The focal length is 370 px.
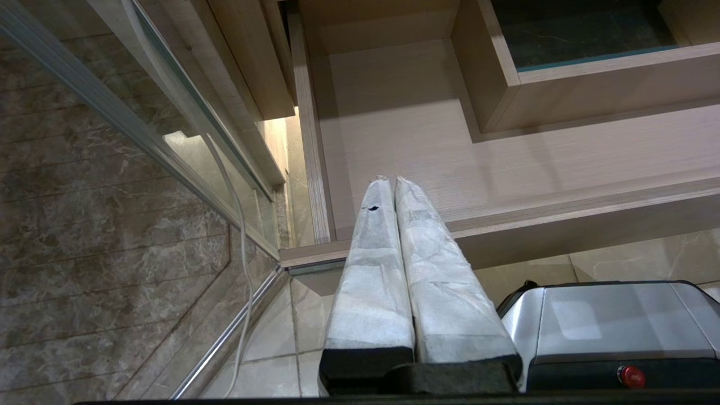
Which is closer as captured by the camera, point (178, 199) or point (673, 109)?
point (673, 109)

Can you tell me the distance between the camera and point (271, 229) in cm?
68.3

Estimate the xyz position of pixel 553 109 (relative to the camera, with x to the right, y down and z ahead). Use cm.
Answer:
(28.2, -14.5, 51.1)

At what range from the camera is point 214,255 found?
0.70 metres

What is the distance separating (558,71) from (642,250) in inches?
18.84

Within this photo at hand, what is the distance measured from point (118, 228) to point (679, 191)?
2.860ft

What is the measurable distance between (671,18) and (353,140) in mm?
564

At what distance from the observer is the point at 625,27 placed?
0.62 metres

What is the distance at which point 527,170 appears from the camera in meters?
0.53

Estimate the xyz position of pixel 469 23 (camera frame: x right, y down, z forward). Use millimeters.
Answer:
(158, -265, 504)

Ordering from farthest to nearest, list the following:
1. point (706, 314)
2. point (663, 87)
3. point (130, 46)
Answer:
point (663, 87), point (706, 314), point (130, 46)

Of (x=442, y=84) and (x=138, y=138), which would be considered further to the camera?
(x=442, y=84)

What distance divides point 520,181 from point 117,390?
2.474 ft

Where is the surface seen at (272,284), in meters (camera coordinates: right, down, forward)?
(-0.160, 0.139, 0.665)

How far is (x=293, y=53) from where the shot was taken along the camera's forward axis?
461 mm

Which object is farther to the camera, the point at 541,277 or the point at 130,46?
the point at 541,277

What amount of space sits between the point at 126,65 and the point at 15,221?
71.4 cm

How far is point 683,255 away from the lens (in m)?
0.71

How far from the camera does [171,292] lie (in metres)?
0.67

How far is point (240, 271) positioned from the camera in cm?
68.4

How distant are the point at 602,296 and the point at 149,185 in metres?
0.83

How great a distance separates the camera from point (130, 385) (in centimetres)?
62.3

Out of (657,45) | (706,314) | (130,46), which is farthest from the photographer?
(657,45)
